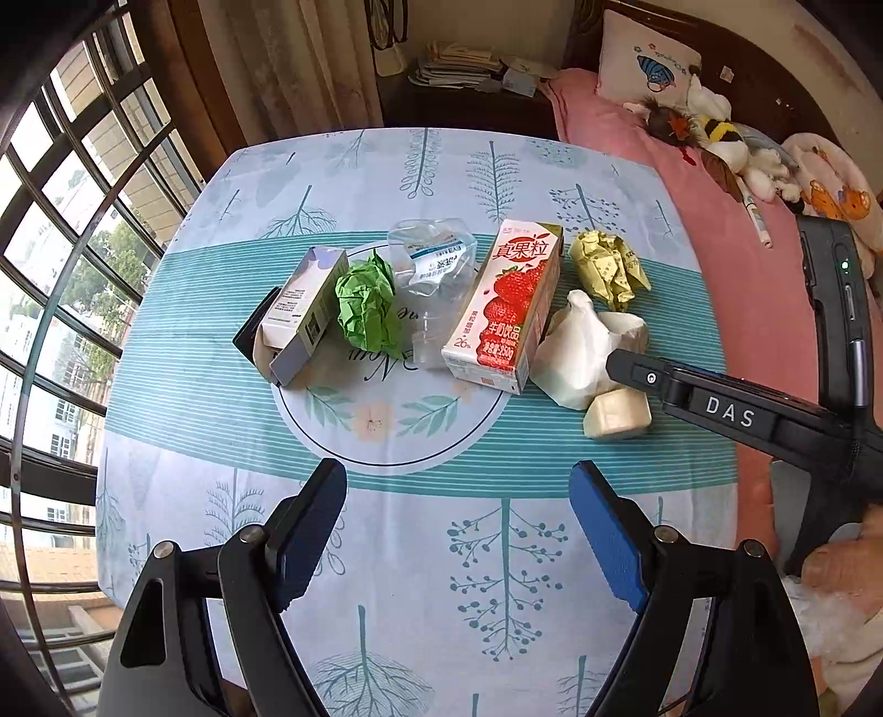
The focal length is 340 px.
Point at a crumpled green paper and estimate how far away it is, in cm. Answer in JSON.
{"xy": [366, 306], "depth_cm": 21.2}
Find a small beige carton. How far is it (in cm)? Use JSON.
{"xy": [617, 414], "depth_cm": 19.4}
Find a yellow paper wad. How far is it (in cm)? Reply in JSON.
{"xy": [607, 268], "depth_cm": 25.5}
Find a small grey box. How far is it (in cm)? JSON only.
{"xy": [301, 314], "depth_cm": 22.1}
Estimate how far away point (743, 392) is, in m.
0.096
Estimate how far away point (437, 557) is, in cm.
21.5
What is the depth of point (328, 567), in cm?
20.8
